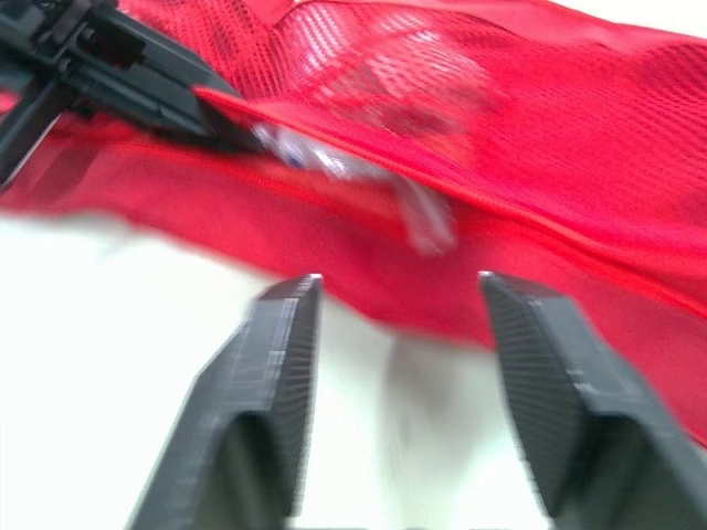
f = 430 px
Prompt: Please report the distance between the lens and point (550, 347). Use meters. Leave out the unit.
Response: 0.07

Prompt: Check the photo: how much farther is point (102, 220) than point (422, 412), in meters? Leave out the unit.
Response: 0.05

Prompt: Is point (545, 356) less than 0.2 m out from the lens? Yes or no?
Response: yes

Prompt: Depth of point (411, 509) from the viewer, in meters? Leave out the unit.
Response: 0.11

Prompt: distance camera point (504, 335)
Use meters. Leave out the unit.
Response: 0.09

